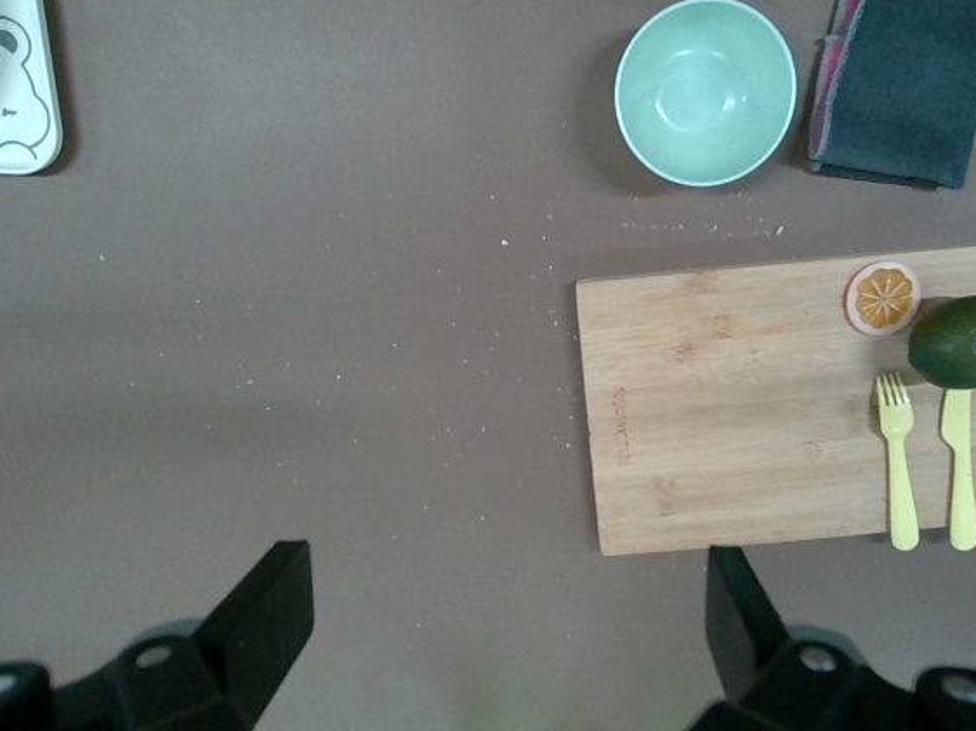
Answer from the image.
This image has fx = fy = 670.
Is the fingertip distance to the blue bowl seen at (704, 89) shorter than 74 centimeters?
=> Yes
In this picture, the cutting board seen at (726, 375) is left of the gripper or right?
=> Right
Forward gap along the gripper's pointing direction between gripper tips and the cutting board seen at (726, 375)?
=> 363 millimeters
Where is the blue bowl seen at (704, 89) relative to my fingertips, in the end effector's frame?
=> 117 millimeters right; 185 millimeters up; 338 millimeters forward
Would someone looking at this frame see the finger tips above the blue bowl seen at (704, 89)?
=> No
